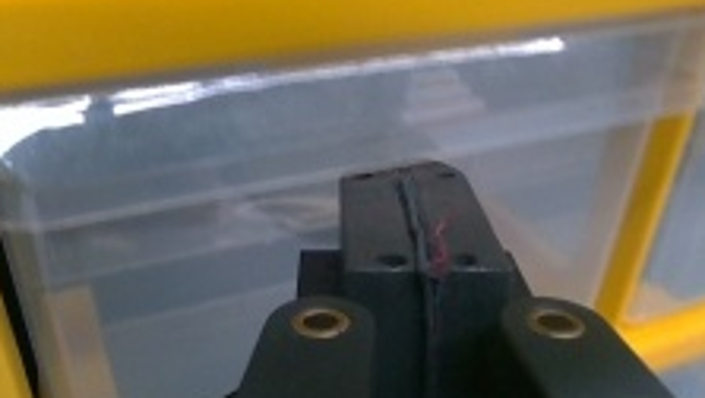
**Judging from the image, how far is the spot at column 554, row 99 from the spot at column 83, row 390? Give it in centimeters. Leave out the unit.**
9

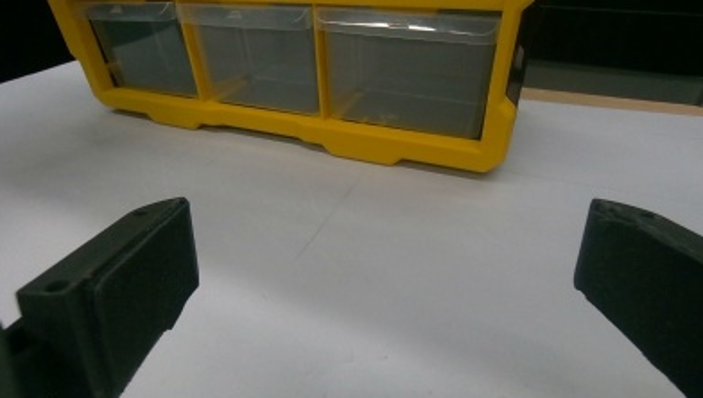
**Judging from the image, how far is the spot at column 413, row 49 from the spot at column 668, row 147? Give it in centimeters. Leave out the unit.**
22

